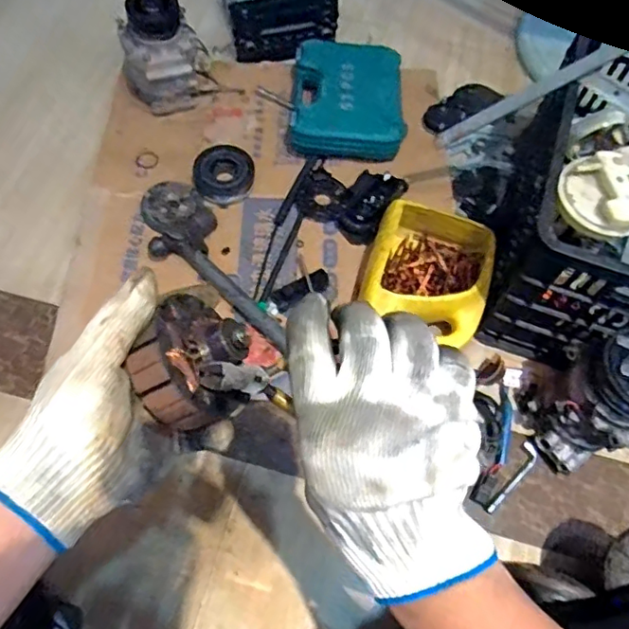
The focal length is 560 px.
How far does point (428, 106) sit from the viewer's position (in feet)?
3.640

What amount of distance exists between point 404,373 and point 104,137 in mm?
960

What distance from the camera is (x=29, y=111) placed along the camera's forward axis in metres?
1.102

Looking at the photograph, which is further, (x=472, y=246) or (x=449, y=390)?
(x=472, y=246)

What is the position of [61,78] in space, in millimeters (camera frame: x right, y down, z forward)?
(-522, -487, 1160)

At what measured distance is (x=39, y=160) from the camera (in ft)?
3.416

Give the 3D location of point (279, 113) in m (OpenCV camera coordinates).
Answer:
(-0.068, -0.399, 1.115)

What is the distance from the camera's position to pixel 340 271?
929 millimetres

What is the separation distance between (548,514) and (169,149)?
34.97 inches

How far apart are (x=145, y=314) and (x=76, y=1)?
1193 mm

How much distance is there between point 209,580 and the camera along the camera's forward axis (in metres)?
0.731

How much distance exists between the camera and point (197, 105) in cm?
110.9

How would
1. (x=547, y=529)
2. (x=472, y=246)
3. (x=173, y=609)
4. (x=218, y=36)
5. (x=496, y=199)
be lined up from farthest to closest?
(x=218, y=36), (x=496, y=199), (x=472, y=246), (x=547, y=529), (x=173, y=609)

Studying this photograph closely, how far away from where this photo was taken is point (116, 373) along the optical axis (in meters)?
0.302

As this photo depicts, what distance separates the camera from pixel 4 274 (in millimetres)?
933

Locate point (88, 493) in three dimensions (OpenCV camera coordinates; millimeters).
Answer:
(-119, 94, 298)

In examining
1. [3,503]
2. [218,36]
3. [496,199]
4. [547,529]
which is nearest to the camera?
[3,503]

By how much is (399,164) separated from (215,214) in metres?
0.353

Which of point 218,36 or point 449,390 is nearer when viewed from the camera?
point 449,390

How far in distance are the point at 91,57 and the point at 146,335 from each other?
3.691ft

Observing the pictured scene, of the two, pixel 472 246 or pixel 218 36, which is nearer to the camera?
pixel 472 246

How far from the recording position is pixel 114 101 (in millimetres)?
1118

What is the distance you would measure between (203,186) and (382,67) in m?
0.416
